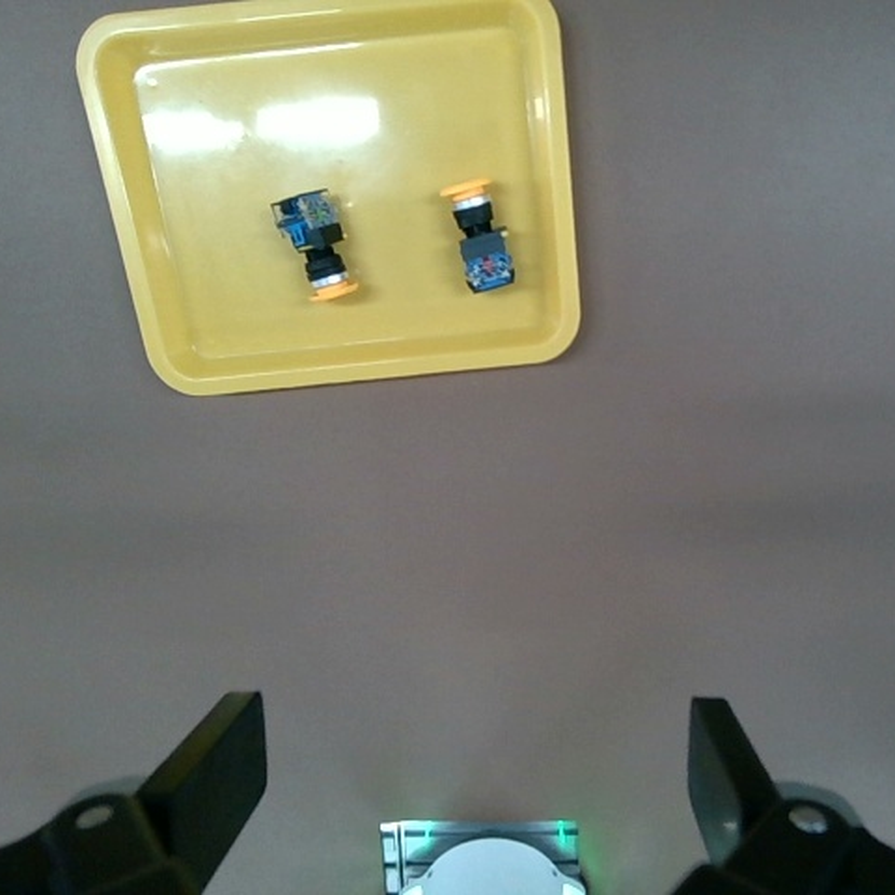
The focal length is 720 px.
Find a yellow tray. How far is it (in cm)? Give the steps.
Position in the image: (418, 112)
Opposite edges: (111, 210), (571, 165)
Span in the image = √((571 − 111)² + (210 − 165)²) = 462 px
Real span ≈ 33.5 cm
Distance = focal length × real span ÷ span in the image = 720 × 33.5 ÷ 462 = 52.2 cm
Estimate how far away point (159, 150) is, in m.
0.533
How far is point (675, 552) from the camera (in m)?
0.630
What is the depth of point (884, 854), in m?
0.105
